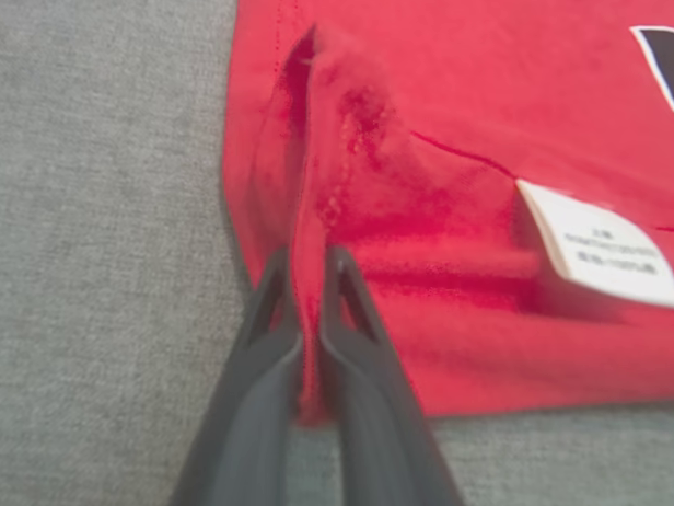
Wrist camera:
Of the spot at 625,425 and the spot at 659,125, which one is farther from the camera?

The spot at 659,125 is the farther one.

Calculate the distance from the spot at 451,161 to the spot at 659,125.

About 3.6 in.

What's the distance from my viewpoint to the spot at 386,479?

Around 2.5 in.

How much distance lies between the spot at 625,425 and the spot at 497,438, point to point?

The distance is about 1.3 in.

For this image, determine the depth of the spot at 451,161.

About 4.9 in.

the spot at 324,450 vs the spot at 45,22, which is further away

Probably the spot at 45,22.

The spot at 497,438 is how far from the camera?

Roughly 4.7 in from the viewpoint.

